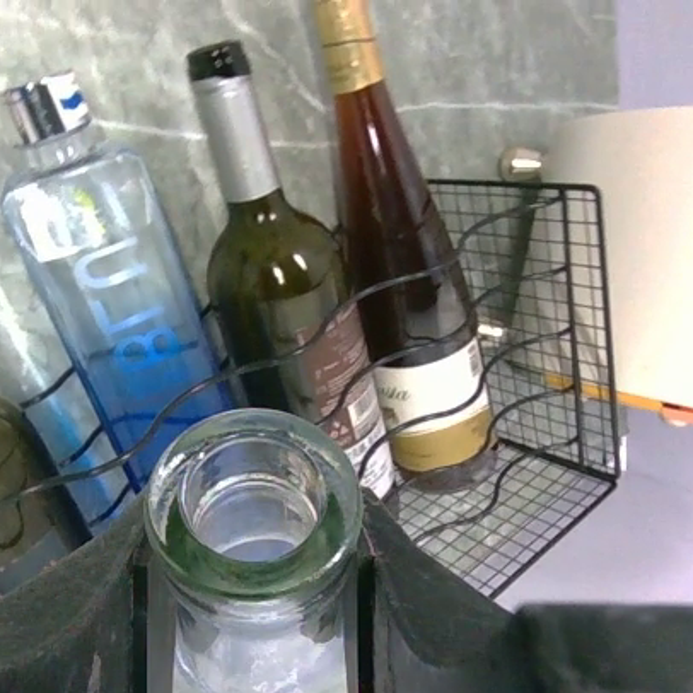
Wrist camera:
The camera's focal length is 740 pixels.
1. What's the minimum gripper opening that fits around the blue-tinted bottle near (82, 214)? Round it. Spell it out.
Six centimetres
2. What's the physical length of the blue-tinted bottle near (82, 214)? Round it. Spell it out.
Fourteen centimetres
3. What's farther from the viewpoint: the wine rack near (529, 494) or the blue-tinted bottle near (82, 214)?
The wine rack
